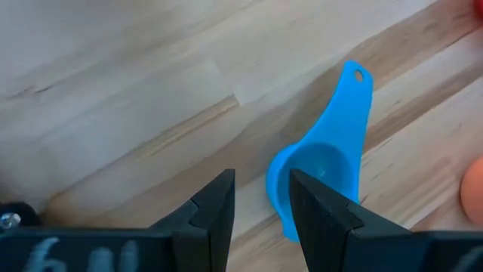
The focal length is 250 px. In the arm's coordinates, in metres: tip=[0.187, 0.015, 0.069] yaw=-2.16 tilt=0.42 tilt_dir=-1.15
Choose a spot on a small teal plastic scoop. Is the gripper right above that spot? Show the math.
Small teal plastic scoop: at (324, 163)
Going straight down, the gripper lands at: (231, 163)
Offset right in the picture ≈ 0.067 m
Offset up in the picture ≈ 0.000 m
Picture right, in the arm's axes = (cos(yaw), sin(yaw)) = (cos(-2.16), sin(-2.16)) = (-0.556, -0.831)
Picture up, in the arm's axes = (-sin(yaw), cos(yaw)) = (0.831, -0.556)
Move = offset right × picture right + offset up × picture up = 0.067 × (-0.556, -0.831) + 0.000 × (0.831, -0.556) = (-0.037, -0.056) m
Goal = tip + move = (0.187, 0.015) + (-0.037, -0.056) = (0.150, -0.041) m
Distance to move = √((-0.037)² + (-0.056)²) = 0.067 m
Lined up (within 0.02 m)? 0.067 ≥ 0.02, so no
